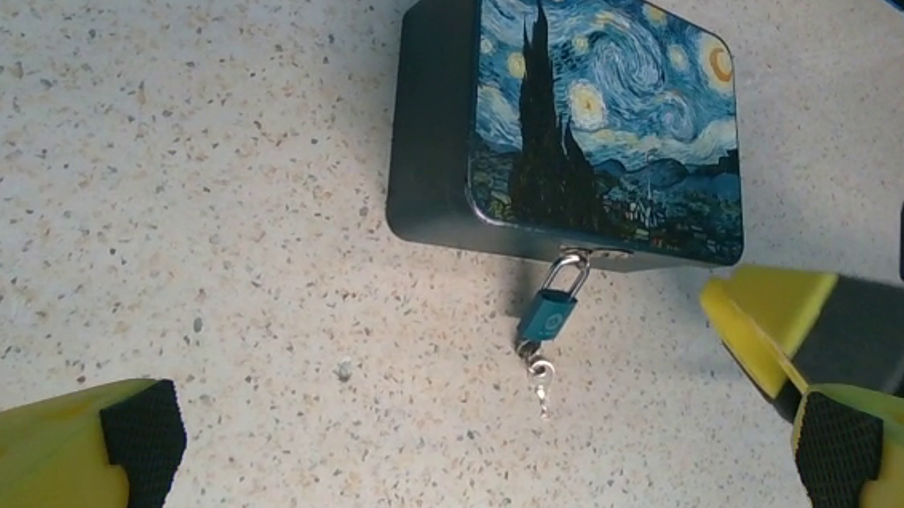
> Suppose you drive the end effector forward by 20 inches. Would you still come up short of the Starry Night box near (602, 107)? Yes or no?
no
> Sideways, where's the key near (539, 388) compared to the fingertips, in inches? Just the number. Positive means right.
1.2
> How much left-right adjustment before the fingers are lined up with the Starry Night box near (602, 107), in inches? Just the number. Use signs: + is right.
2.1
> How much left-right adjustment before the fingers are lined up with the small teal padlock near (547, 312), in inches? Just the number. Positive means right.
1.2
> What is the forward (approach-axis) distance from the jaw tips to the key near (539, 388), in inches? Just the number.
6.9
> Find the depth of the small teal padlock near (547, 312). In inches, please. Just the number.
11.9
